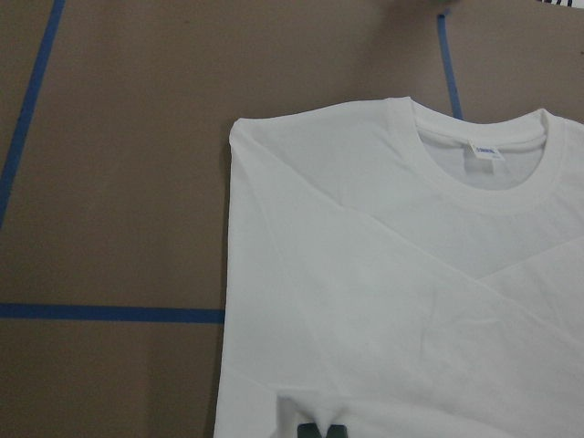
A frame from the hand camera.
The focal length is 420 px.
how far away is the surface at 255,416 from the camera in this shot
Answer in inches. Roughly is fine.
approx. 11 inches
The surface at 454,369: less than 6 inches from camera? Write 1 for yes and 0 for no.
0
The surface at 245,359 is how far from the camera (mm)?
approx. 301 millimetres
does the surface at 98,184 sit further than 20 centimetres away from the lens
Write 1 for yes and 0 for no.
1
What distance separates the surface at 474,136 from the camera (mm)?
approx. 426 millimetres
